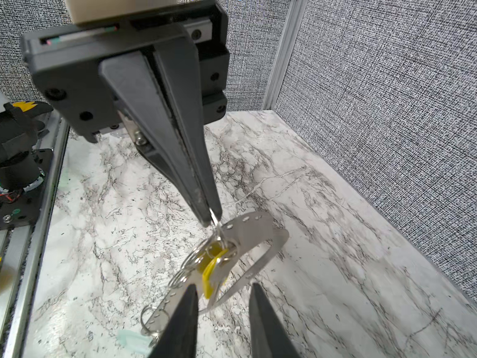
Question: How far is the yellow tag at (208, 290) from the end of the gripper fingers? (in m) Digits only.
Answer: 0.029

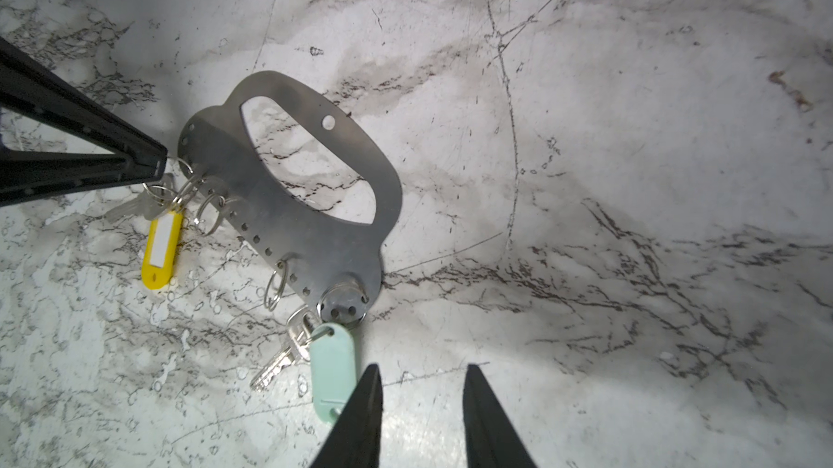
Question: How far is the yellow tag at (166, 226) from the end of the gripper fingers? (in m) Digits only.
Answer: 0.172

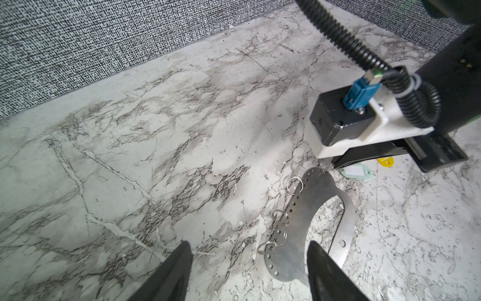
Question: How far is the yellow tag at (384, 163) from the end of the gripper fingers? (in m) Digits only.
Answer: 0.278

